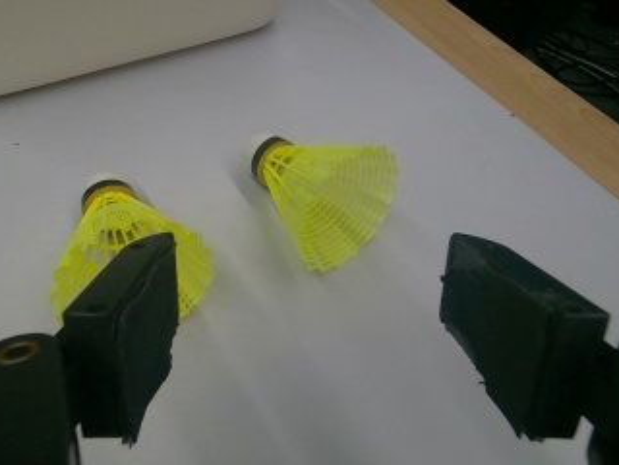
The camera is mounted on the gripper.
viewer distance to pixel column 202, row 287	7 inches
pixel column 260, row 407 depth	7 inches
pixel column 138, row 309 distance to camera	3 inches
pixel column 428, row 179 z distance from camera	10 inches
pixel column 211, row 229 camera range	9 inches
pixel column 155, row 177 z-depth	9 inches
camera-to-pixel column 176, row 206 distance	9 inches
est. distance pixel column 211, row 229 to pixel column 428, row 179	5 inches
